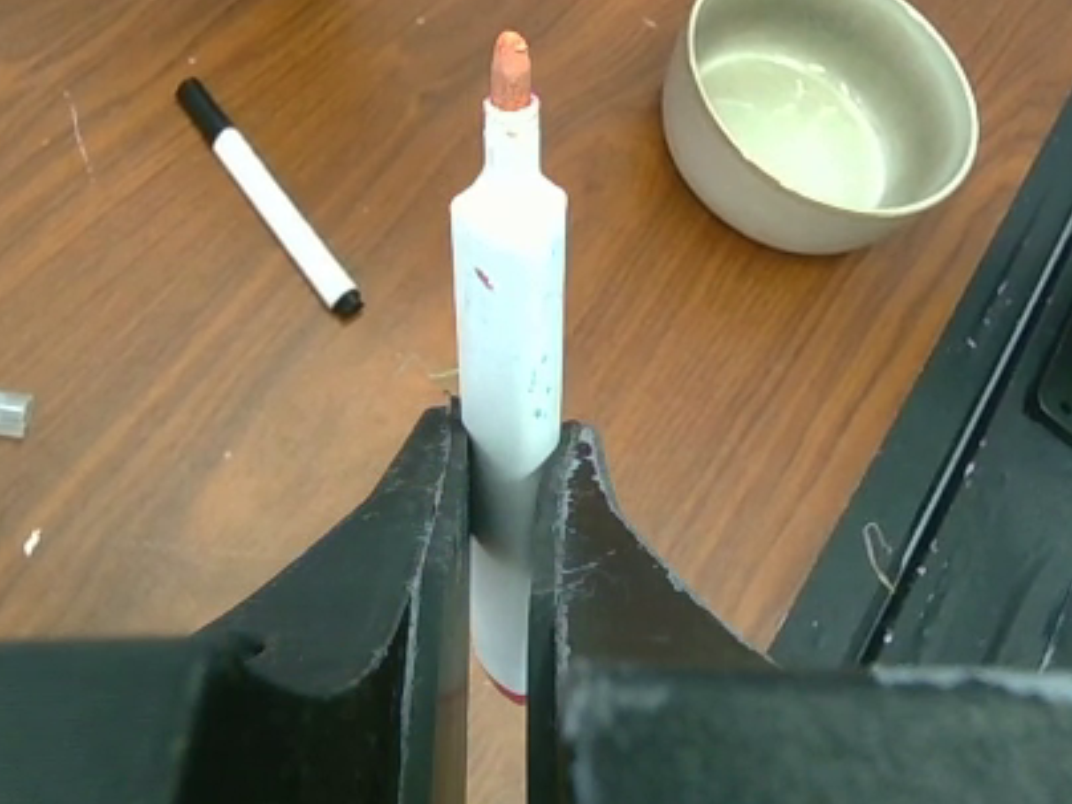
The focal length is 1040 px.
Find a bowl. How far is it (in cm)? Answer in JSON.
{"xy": [821, 107], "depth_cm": 52.5}
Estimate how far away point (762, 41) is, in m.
0.522
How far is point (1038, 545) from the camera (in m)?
0.446
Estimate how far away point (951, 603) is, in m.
0.423
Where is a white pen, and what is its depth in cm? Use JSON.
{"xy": [229, 147], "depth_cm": 41.8}
